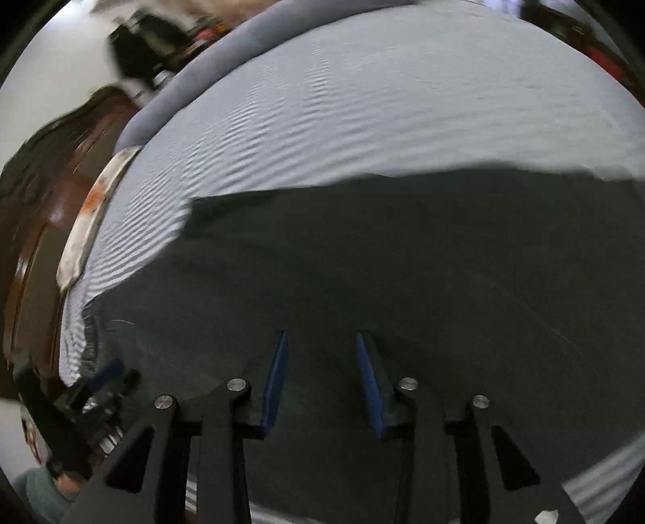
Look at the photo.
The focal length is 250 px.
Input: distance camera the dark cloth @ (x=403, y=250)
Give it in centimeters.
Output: 13.4cm
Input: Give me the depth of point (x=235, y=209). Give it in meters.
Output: 0.217m
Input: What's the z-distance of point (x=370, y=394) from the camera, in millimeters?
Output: 81mm
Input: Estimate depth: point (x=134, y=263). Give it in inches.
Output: 11.5in
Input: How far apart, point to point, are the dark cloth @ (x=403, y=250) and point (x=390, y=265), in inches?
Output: 0.5in
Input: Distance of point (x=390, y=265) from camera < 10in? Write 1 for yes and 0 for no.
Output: 1
